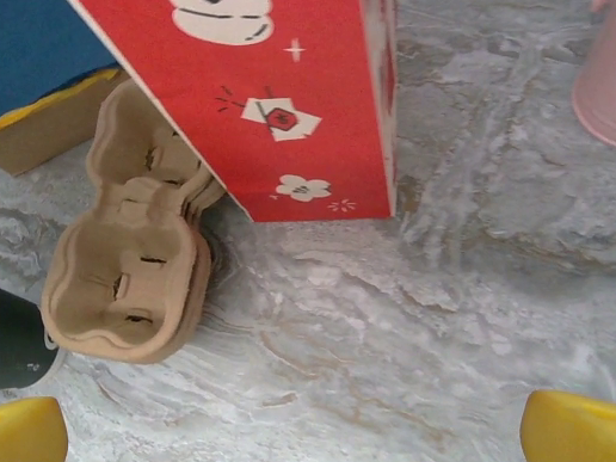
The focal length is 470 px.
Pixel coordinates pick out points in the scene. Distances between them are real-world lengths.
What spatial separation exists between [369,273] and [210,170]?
0.13m

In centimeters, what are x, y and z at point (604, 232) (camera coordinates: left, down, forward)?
(-19.4, 0.1, 31.1)

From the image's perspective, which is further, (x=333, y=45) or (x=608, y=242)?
(x=608, y=242)

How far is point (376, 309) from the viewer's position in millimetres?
324

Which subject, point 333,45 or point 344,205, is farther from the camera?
point 344,205

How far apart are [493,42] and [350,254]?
0.21 meters

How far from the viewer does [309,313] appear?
33.4 cm

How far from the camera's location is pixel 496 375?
0.960 feet

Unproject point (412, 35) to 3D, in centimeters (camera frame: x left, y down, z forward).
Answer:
(-8.9, -16.8, 40.5)

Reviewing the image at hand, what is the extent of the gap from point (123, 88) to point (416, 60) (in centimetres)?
23.8

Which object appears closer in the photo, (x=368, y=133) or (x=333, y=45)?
(x=333, y=45)

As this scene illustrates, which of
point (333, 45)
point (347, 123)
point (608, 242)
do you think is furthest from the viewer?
point (608, 242)

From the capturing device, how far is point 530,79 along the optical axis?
0.36 meters

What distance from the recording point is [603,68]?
0.986 ft

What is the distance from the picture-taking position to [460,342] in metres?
0.30

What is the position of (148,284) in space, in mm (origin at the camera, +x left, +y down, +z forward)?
(119, 40, 342)

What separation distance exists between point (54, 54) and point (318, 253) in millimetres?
294

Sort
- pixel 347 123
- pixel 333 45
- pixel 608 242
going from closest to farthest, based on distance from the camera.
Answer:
pixel 333 45
pixel 347 123
pixel 608 242

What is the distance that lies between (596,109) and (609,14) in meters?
0.06

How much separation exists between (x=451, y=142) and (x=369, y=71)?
0.575 feet

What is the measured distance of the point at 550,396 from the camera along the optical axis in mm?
87

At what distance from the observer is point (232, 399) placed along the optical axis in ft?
1.06

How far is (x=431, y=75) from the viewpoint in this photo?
0.39 m
